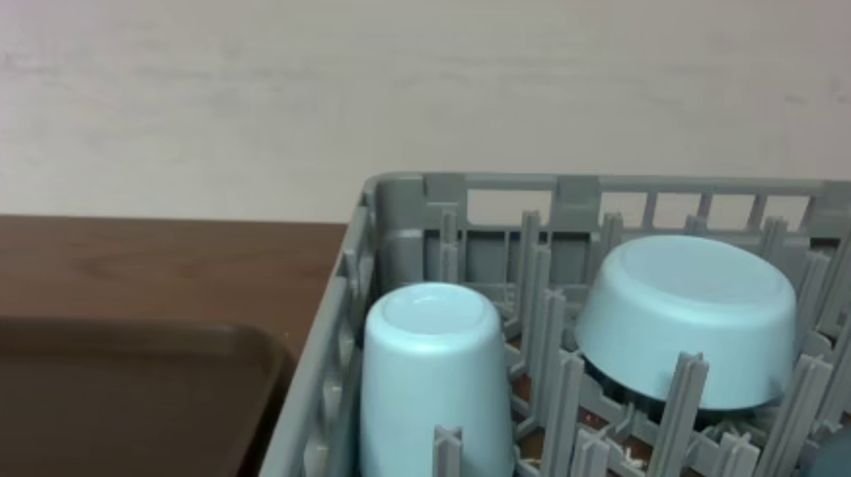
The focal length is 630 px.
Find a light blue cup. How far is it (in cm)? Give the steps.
Position in the image: (435, 359)
Endpoints: (363, 398), (509, 398)
Size in the image = 509 - 363 = 146 px
True size ≈ 6.3 cm
Depth = focal length · true size / size in the image = 630 · 6.3 / 146 = 27.2 cm
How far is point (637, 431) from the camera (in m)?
0.33
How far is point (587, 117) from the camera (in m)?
0.56
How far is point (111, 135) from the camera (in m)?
0.59
